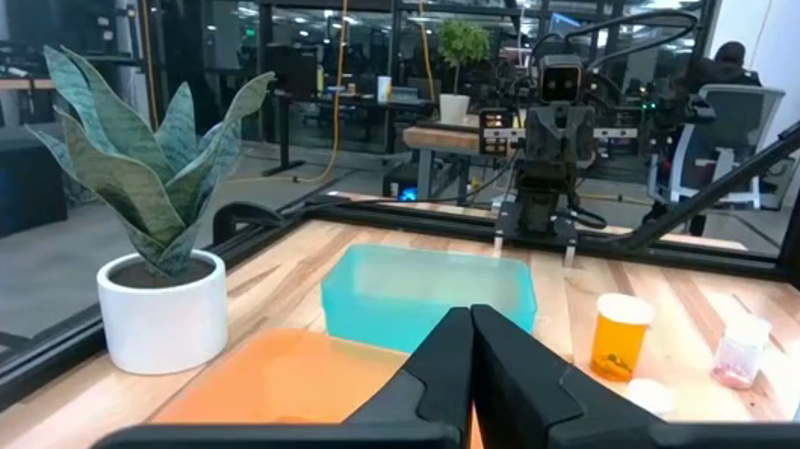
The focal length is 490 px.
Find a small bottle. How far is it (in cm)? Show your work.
Location: (744, 340)
Endpoints: (729, 385), (751, 317)
Span in the image = sqrt((751 - 729)^2 + (385 - 317)^2) = 71 px
Physical span: about 6.5 cm
Distance = focal length * physical span / span in the image = 490 * 6.5 / 71 = 44.9 cm
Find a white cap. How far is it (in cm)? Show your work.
Location: (626, 310)
Endpoints: (597, 303), (653, 315)
Span in the image = sqrt((653 - 597)^2 + (315 - 303)^2) = 57 px
Physical span: about 4.7 cm
Distance = focal length * physical span / span in the image = 490 * 4.7 / 57 = 40.4 cm
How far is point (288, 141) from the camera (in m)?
4.599
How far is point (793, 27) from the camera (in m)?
3.392
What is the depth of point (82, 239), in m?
2.908
